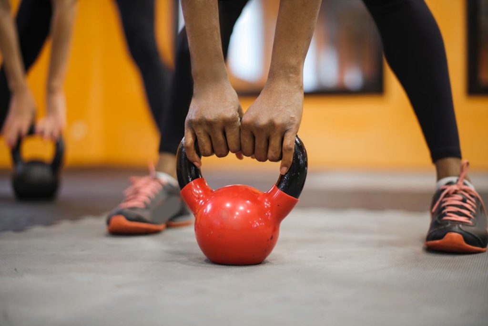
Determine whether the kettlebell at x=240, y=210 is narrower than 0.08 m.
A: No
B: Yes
A

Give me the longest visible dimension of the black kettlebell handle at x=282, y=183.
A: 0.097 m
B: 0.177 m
B

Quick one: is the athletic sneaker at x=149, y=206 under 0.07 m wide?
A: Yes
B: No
B

